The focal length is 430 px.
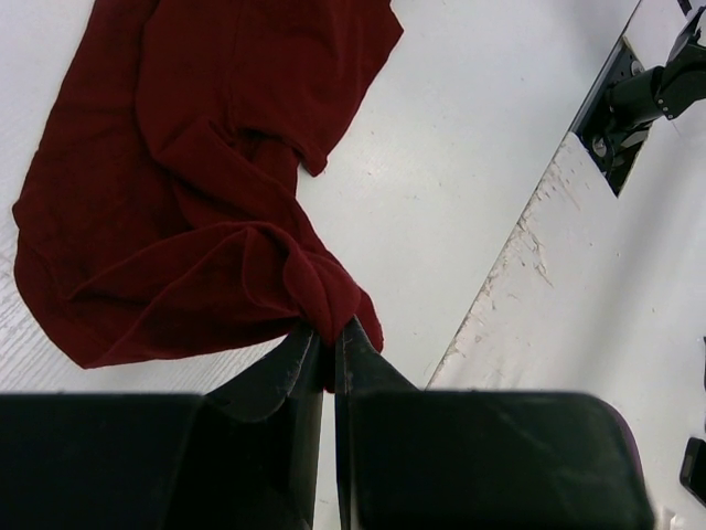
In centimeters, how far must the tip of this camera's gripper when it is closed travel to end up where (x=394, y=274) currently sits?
25.8

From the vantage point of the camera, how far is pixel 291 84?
13.60 inches

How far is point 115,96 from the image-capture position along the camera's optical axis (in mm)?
290

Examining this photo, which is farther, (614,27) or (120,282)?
(614,27)

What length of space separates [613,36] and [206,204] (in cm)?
62.6

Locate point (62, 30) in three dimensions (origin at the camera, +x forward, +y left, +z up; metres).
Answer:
(0.286, 0.192, 0.162)

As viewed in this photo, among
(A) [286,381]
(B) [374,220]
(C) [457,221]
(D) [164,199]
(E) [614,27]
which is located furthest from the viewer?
(E) [614,27]

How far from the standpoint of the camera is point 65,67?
11.22 inches

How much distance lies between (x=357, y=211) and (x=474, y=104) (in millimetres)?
196

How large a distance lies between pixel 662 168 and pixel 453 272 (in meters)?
0.450

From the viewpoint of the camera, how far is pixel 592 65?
22.49 inches

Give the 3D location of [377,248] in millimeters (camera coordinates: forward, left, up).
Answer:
(395, -27, 21)

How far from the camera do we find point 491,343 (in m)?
0.456

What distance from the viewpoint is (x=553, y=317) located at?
50.5 cm

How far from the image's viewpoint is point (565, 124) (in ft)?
1.760

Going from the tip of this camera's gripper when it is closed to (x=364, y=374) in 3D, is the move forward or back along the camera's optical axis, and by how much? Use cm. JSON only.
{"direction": "back", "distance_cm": 6.0}

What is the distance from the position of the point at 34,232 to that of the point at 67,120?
0.076 m

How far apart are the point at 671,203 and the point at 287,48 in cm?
62.5

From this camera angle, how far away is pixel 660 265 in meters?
0.623

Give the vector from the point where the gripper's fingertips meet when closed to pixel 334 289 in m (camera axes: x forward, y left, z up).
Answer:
(-0.017, -0.001, 0.011)

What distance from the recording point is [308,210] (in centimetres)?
36.4

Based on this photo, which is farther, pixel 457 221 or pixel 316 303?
pixel 457 221

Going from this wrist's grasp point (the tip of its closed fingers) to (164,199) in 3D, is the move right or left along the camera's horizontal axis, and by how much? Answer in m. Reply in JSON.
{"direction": "left", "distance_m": 0.122}

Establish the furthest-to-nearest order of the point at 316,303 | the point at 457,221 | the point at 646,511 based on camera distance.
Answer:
1. the point at 457,221
2. the point at 316,303
3. the point at 646,511

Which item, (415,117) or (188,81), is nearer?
(188,81)

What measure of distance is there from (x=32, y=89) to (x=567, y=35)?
58.8 cm

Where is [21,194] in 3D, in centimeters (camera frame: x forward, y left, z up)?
(26.9, 20.6, 4.9)
